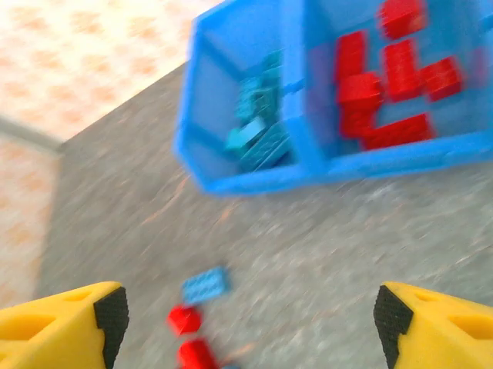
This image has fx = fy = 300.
If the screen darkens row by row starting at the top, which of the red lego at column 442, row 77 or the small blue lego at column 208, row 284 goes dark first?
Answer:
the red lego
Should a stitched panorama frame go on the right or left edge to reveal more space on the side of the gripper opposite the small blue lego at column 208, row 284?
Answer:
right
A scan reads the image's pixels row by row starting from the bottom. Which does it reach first, the small blue lego at column 208, row 284 or the red lego at column 442, row 77?
Answer:
the small blue lego
Which half of the photo would you search to find the red lego at column 442, row 77, right or left?
Answer:
right
Which sideways error, left or right from the camera's view, does the small blue lego at column 208, row 284 have when the gripper is the reference?
Answer:
left
